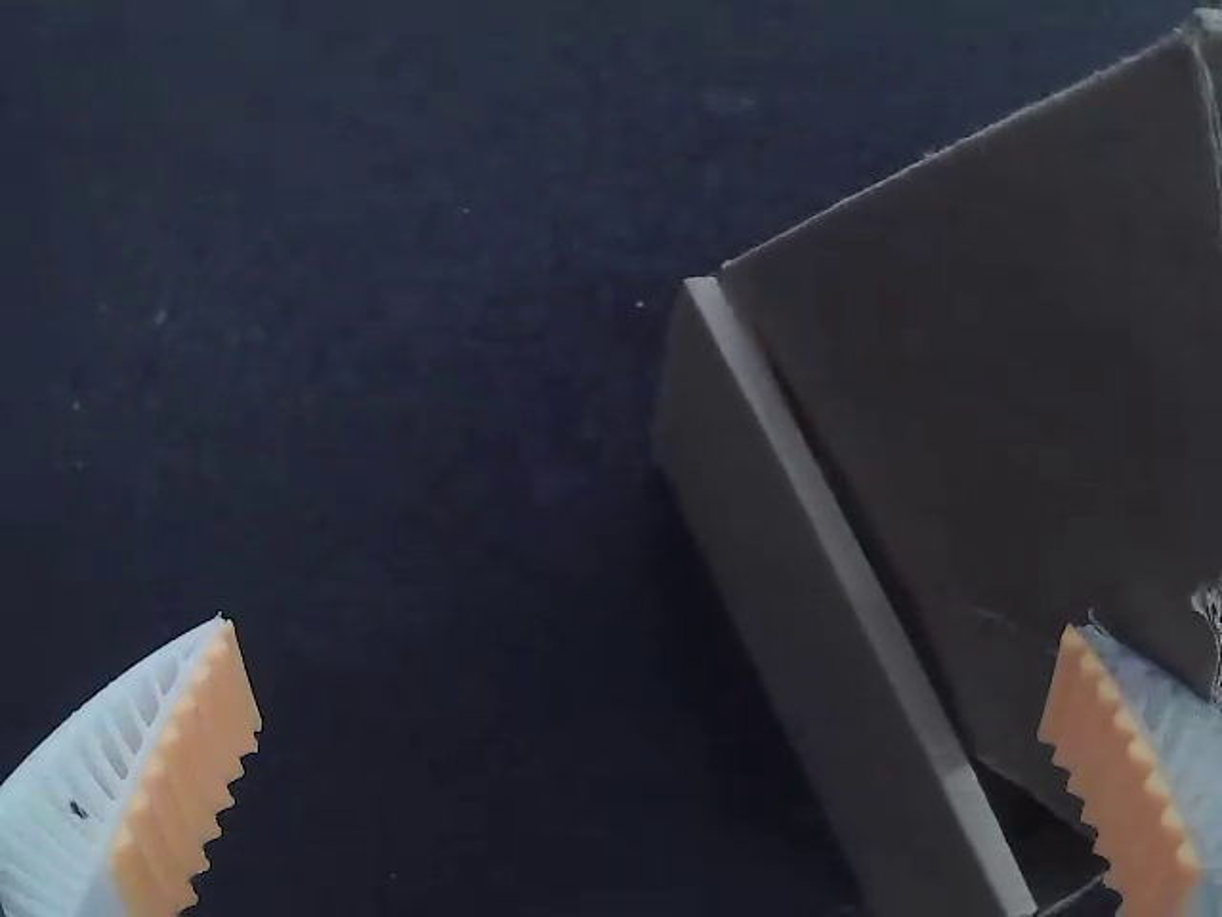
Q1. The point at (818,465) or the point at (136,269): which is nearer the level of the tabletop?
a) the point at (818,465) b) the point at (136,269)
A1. b

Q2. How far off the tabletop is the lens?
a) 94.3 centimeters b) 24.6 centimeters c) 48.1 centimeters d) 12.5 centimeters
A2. b

